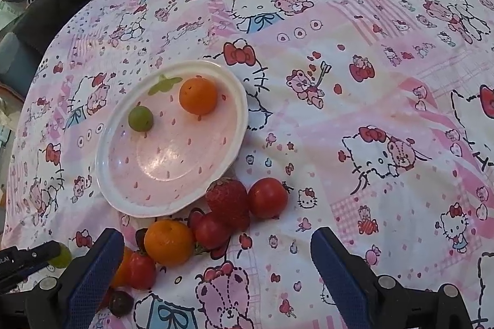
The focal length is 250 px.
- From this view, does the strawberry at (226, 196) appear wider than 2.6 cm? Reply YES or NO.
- YES
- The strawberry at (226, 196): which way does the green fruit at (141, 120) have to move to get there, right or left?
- Right
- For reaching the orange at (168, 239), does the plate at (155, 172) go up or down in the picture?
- Down
